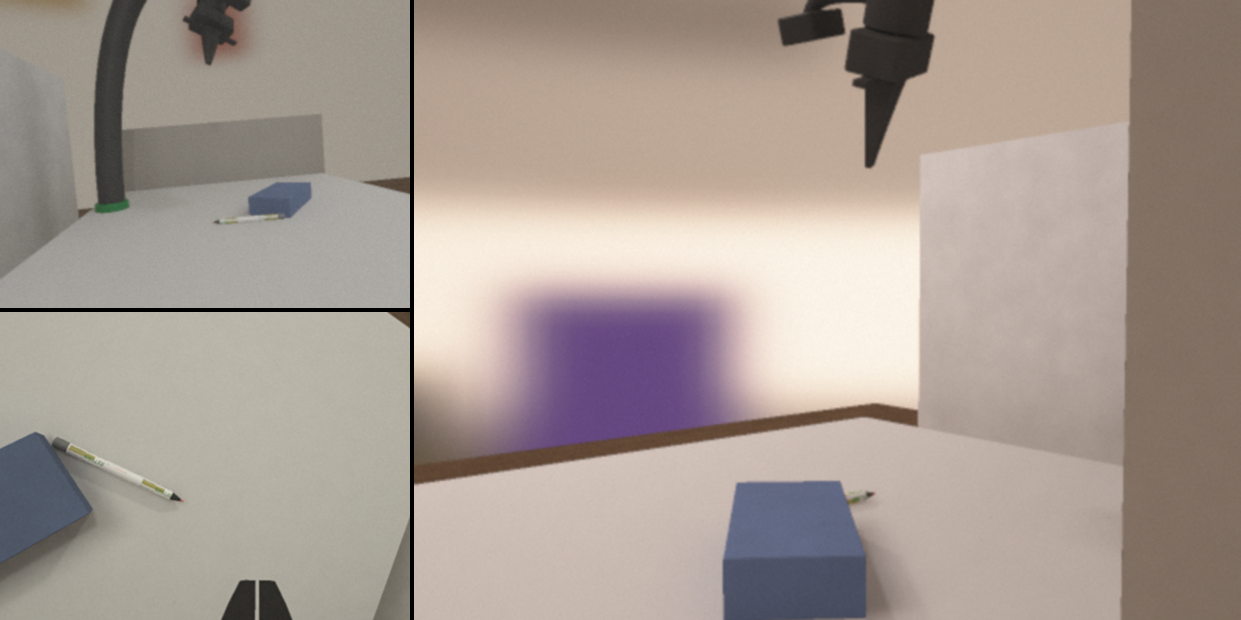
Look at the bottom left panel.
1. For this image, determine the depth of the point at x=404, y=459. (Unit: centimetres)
47.7 cm
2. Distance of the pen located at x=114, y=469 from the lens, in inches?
15.5 in
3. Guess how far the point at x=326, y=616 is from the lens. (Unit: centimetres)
45.1 cm
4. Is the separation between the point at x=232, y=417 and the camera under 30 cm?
No
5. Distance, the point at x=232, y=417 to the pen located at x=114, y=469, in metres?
0.142 m
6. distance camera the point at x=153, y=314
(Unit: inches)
16.3 in
